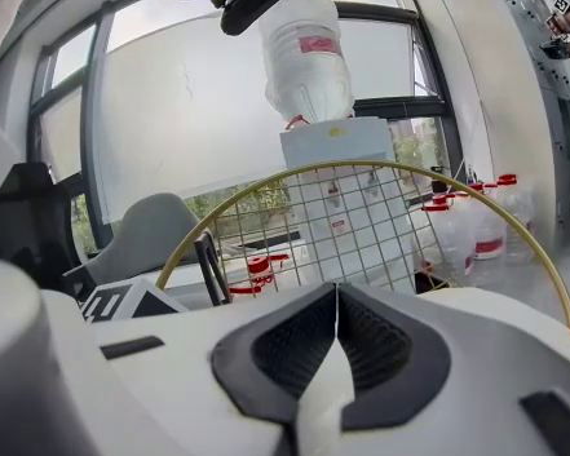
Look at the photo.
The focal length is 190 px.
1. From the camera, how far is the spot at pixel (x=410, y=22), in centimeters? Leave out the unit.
70.5
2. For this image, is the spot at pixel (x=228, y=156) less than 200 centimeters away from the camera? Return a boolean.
True
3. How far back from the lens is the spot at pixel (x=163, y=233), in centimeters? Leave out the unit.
69.4
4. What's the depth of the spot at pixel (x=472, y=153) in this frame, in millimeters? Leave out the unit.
803
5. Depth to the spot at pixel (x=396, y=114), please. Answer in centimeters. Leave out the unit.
89.2
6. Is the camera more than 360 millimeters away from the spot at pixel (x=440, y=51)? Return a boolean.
True
